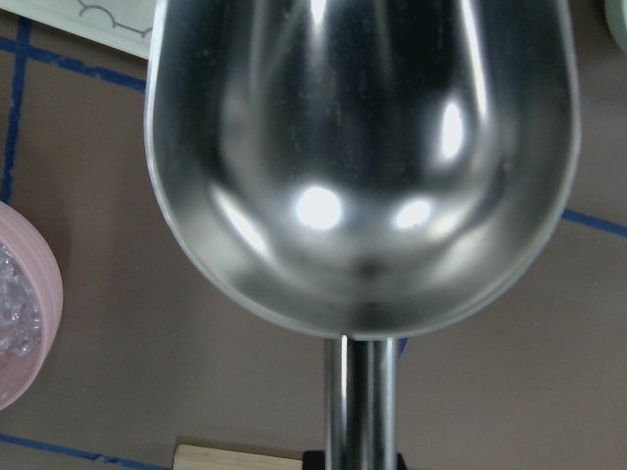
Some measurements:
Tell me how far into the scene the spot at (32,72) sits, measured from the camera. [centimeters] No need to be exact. 37 centimeters
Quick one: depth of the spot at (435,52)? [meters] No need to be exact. 0.14 meters
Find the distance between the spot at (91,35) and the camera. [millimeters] 354 millimeters
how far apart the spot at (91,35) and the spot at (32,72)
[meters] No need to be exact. 0.06 meters
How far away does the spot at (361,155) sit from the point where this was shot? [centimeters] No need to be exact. 14 centimeters
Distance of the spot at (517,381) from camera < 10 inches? no
